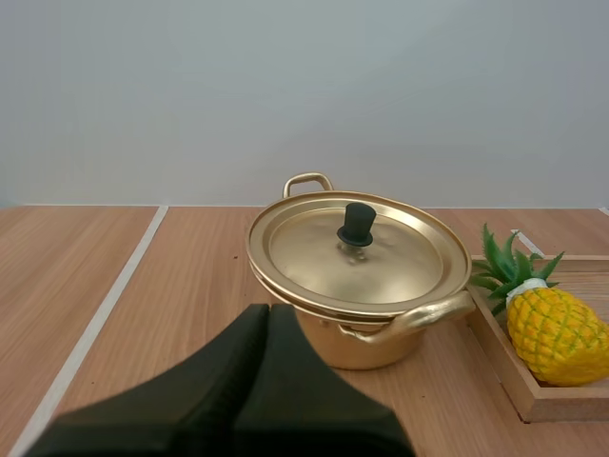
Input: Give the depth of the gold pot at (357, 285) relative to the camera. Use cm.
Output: Along the camera's viewing axis, the gold pot at (357, 285) is 24.6 cm out.
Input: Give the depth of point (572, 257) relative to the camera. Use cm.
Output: Along the camera's viewing axis, point (572, 257) is 37.4 cm out.
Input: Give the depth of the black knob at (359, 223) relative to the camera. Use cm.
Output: Along the camera's viewing axis, the black knob at (359, 223) is 27.3 cm out.
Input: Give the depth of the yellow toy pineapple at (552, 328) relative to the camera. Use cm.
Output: Along the camera's viewing axis, the yellow toy pineapple at (552, 328) is 23.7 cm out.
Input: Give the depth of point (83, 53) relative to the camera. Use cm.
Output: Along the camera's viewing axis, point (83, 53) is 38.8 cm out.
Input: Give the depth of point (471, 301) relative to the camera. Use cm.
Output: Along the camera's viewing axis, point (471, 301) is 21.1 cm out.
